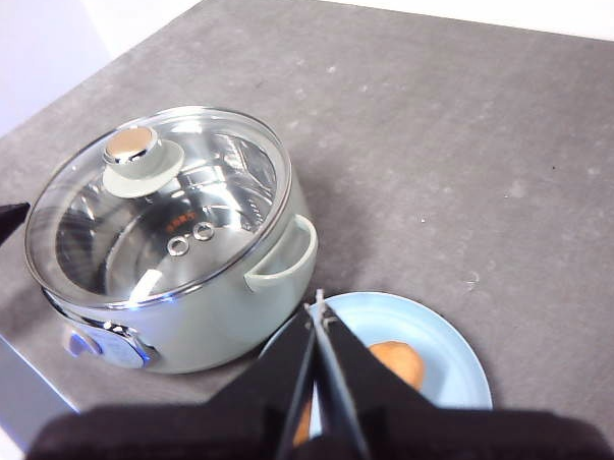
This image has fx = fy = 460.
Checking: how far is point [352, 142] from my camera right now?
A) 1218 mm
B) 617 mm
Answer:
B
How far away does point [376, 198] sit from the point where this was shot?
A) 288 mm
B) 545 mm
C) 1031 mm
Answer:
B
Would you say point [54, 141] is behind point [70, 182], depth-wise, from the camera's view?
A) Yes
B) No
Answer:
A
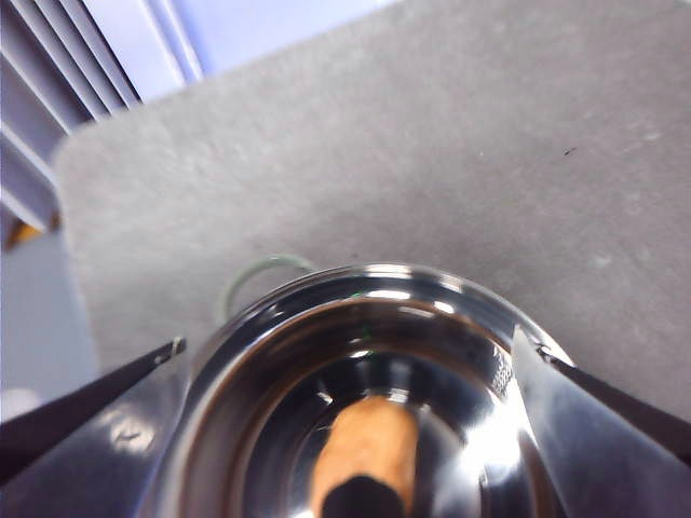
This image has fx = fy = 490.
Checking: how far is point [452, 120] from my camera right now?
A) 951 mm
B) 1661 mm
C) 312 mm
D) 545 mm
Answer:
D
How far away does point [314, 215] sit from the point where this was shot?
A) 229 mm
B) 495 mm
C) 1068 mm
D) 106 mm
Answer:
B
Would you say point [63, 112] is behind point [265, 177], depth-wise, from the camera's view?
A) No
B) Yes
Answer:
B
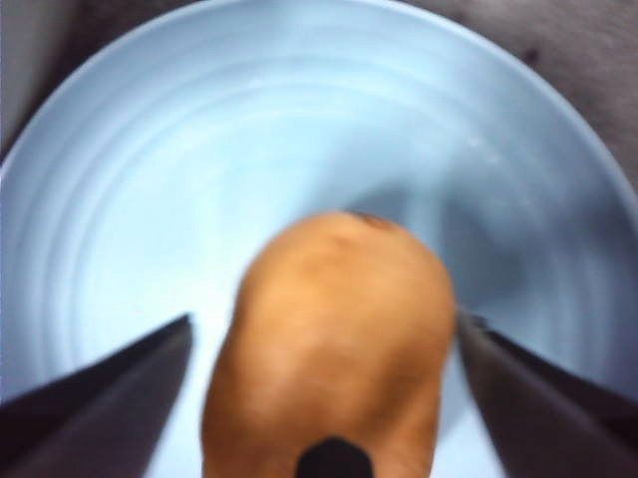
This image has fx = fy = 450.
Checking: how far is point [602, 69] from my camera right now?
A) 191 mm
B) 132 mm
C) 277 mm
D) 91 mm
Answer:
B
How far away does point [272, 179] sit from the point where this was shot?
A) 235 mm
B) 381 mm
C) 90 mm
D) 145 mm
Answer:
D
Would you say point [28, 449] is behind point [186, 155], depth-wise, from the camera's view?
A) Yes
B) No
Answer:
B
